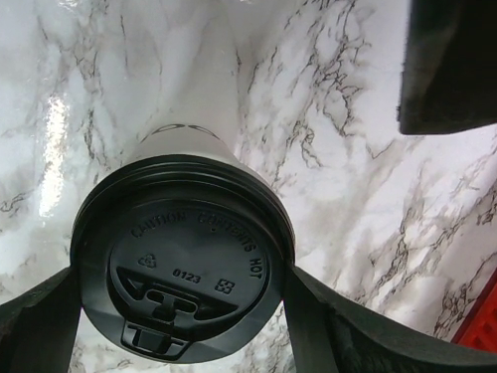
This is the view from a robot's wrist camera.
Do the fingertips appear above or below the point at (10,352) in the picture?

Above

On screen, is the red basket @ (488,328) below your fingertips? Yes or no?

Yes

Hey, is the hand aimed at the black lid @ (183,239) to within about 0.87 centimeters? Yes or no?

No

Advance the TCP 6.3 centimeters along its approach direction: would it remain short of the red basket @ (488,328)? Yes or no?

No

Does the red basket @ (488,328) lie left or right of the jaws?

Right

